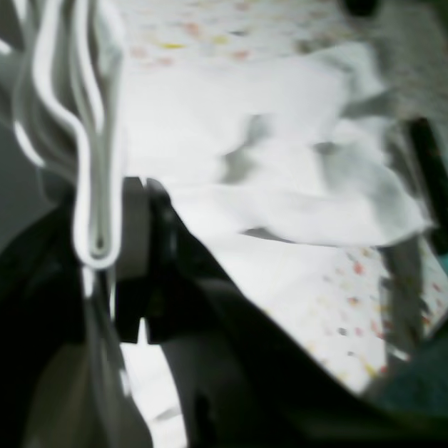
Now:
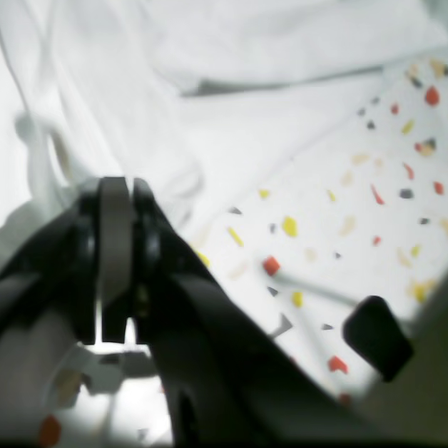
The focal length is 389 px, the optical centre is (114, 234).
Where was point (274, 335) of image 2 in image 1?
hidden
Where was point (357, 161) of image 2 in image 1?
[317, 302]
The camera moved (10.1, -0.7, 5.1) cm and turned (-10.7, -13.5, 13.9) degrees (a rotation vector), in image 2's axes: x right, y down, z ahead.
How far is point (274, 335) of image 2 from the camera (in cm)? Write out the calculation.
Match in image 1: hidden, so can't triangulate
Depth by eye ~ 19.3 cm
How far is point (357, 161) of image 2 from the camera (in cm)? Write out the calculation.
Match in image 1: (317, 302)
Lens distortion: small
With the camera's turn undone = (317, 302) rotated by (10.7, 13.5, -13.9) degrees = (455, 163)
Parallax in x = 455 - 357 = 98 px
Pixels from centre = 455 - 114 = 341 px
Depth = (focal length * move right - pixels from centre * move ahead) / parallax = (389 * 10.1 - 341 * 5.1) / 98 = (3928.9 - 1739.1) / 98 = 2189.8 / 98 = 22.3 cm
